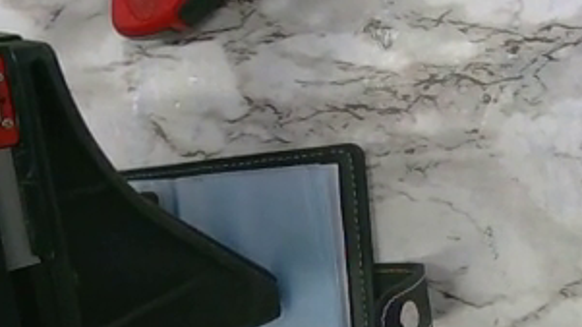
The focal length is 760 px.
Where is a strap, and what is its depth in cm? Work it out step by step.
Location: (405, 326)
Edges: (375, 312), (429, 309)
Apparent size = sqrt((429 - 375)^2 + (312 - 309)^2) = 54 px
Actual size ≈ 1.8 cm
Depth = focal length * actual size / apparent size = 760 * 1.8 / 54 = 25.3 cm
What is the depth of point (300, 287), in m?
0.256
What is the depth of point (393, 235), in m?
0.258
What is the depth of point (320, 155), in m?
0.256
